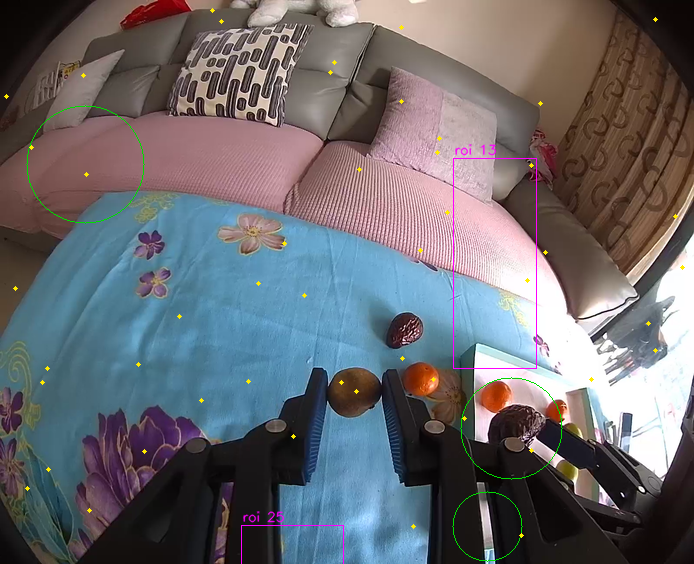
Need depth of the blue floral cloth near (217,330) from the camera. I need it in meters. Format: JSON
{"answer_m": 0.225}
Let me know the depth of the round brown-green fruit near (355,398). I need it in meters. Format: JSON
{"answer_m": 0.111}
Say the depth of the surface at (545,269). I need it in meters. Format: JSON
{"answer_m": 0.575}
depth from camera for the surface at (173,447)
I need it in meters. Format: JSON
{"answer_m": 0.148}
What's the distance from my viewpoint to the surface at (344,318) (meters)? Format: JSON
{"answer_m": 0.285}
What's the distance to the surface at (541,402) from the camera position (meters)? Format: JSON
{"answer_m": 0.299}
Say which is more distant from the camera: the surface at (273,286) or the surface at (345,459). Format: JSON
{"answer": "surface at (273,286)"}
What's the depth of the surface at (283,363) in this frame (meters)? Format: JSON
{"answer_m": 0.230}
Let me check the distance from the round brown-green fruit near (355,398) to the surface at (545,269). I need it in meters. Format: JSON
{"answer_m": 0.710}
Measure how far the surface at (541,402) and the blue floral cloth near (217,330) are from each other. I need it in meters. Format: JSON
{"answer_m": 0.425}
